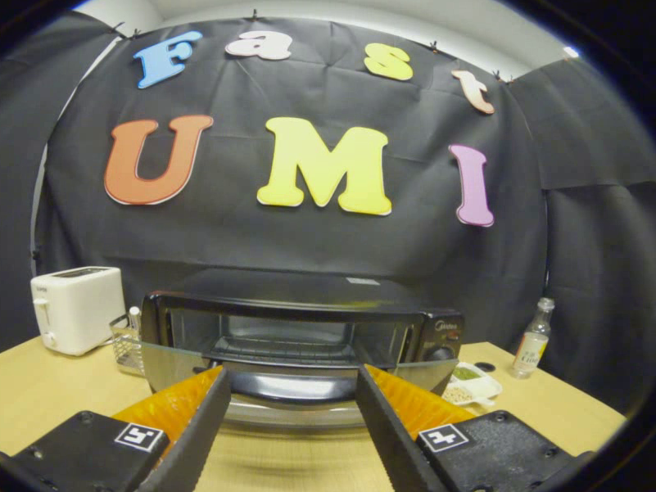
Could you estimate how far the toaster oven at <301, 331> is from the camera?
43.9 cm
Camera-to-point at <112, 390> range?
22.7 cm
Using depth, how far is the point at <88, 319> from the toaster oven at <301, 331>?
41.5 cm
depth from camera for the point at <311, 250>
63.3 cm
depth of the point at <88, 319>
31.1 cm
Find the distance between the point at <441, 419> and the camera.
7.7 cm
